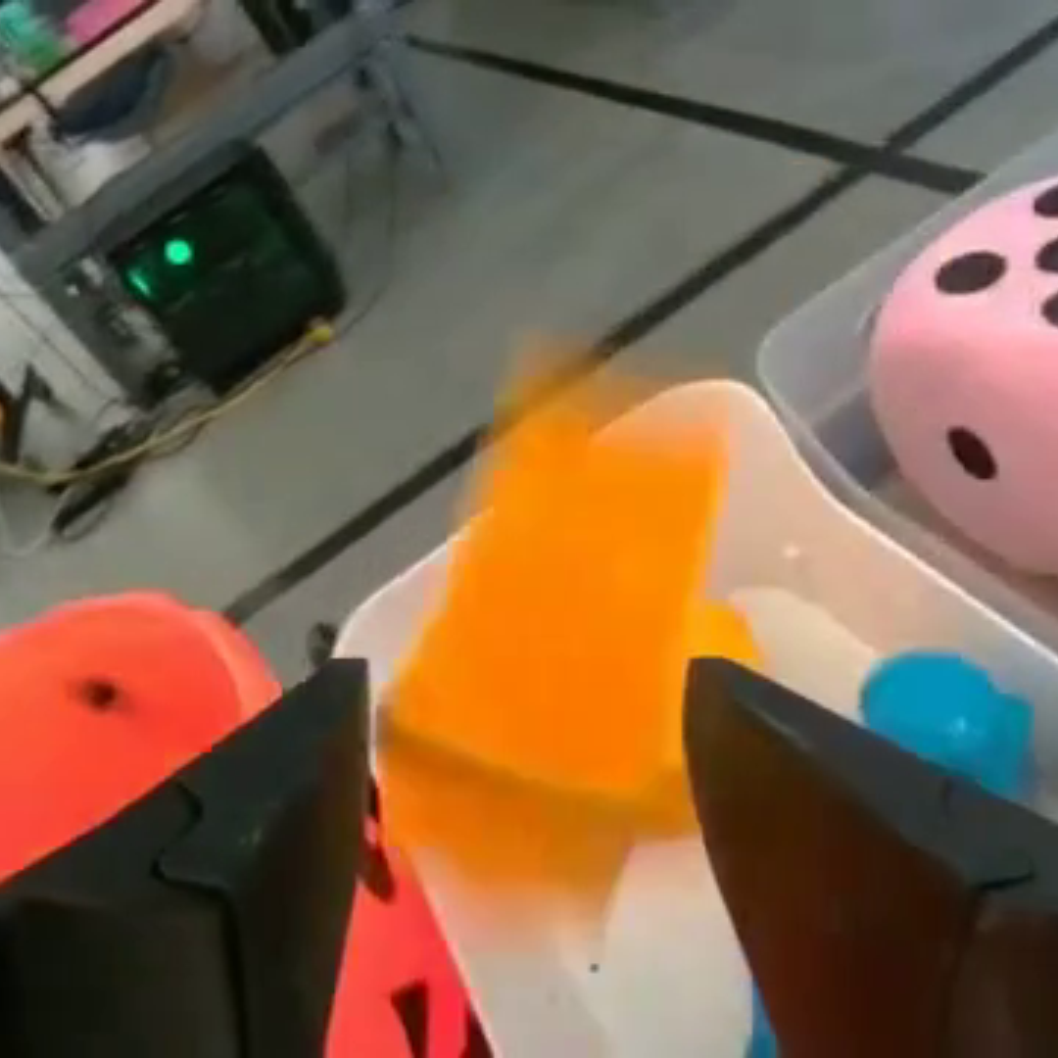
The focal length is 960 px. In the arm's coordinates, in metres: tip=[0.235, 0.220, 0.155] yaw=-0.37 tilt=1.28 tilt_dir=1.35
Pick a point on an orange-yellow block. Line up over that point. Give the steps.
Orange-yellow block: pixel (565, 621)
Where the gripper would land: (540, 703)
Gap right in the picture ≈ 0.005 m
Gap up in the picture ≈ 0.008 m
Picture right, in the arm's axes = (cos(yaw), sin(yaw)) = (cos(-0.37), sin(-0.37)) = (0.932, -0.362)
Picture up, in the arm's axes = (-sin(yaw), cos(yaw)) = (0.362, 0.932)
Move = gap right · picture right + gap up · picture up = 0.005 · (0.932, -0.362) + 0.008 · (0.362, 0.932) = (0.008, 0.006) m
Goal = tip + move = (0.235, 0.220) + (0.008, 0.006) = (0.243, 0.226) m
Length of the move = √(0.008² + 0.006²) = 0.010 m
Lined up before moving (within 0.02 m)? 0.010 < 0.02, so yes
